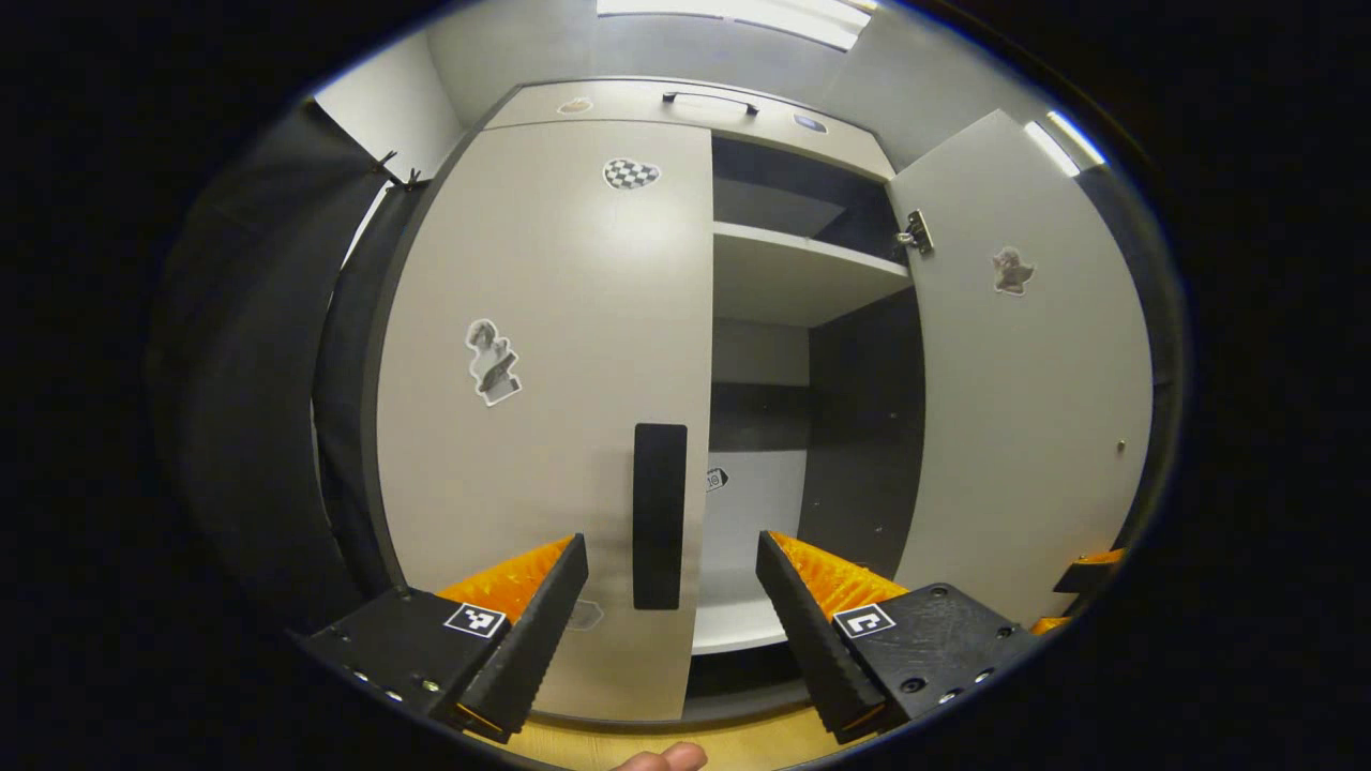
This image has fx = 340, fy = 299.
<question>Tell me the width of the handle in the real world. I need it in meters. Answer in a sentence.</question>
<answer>I'd put it at 0.029 m.</answer>
